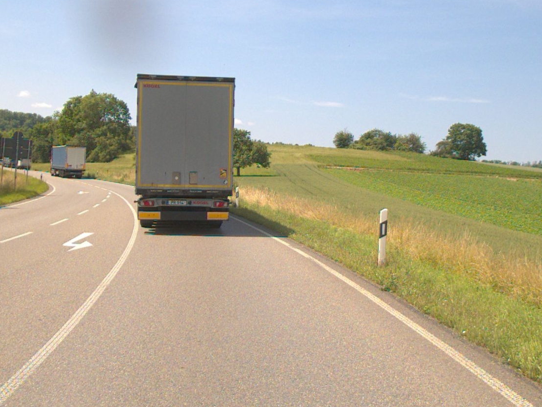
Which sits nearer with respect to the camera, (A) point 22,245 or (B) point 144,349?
(B) point 144,349

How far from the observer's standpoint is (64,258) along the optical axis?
47.8ft

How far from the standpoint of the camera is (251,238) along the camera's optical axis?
65.0 ft

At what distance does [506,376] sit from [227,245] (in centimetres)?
1188

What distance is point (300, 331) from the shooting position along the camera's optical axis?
25.9ft

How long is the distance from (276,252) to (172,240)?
11.0 ft

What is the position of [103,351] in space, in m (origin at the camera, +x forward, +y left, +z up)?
(7.04, 1.48, -1.25)

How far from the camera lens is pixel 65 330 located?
26.3 feet

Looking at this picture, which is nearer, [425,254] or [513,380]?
[513,380]

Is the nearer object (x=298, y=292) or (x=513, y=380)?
(x=513, y=380)

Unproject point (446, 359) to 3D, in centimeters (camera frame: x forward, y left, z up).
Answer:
(683, -150, -127)

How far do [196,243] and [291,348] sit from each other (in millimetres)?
11016

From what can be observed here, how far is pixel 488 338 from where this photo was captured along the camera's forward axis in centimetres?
755

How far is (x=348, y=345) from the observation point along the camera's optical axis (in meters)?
7.44

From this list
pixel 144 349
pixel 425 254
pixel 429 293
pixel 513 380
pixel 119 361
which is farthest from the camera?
pixel 425 254

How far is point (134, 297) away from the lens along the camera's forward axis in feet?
33.1

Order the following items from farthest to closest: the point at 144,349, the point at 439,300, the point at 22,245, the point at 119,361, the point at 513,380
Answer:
1. the point at 22,245
2. the point at 439,300
3. the point at 144,349
4. the point at 119,361
5. the point at 513,380

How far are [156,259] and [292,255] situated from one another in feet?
9.28

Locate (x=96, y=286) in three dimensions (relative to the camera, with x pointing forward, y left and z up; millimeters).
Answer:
(11079, 2430, -1109)

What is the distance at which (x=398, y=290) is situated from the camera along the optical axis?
439 inches

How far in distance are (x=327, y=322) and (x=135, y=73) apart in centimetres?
1260

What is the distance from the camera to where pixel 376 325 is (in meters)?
8.42

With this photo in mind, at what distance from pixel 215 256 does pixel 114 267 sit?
8.60 feet
